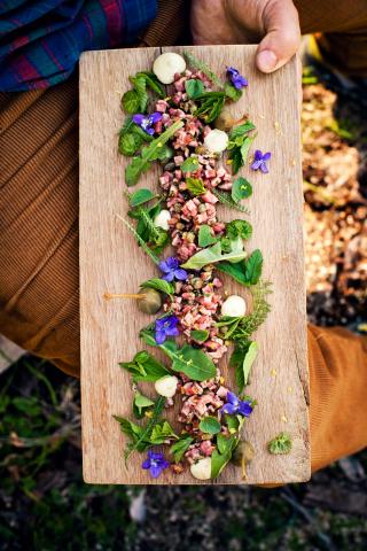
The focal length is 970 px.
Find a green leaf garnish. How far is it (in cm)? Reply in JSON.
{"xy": [149, 154], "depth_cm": 76.2}
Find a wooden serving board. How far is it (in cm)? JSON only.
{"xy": [134, 266], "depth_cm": 77.7}
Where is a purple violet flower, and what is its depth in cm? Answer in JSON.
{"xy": [236, 405], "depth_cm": 76.0}
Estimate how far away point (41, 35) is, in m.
0.749
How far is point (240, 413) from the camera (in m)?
0.760
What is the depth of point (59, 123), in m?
0.802
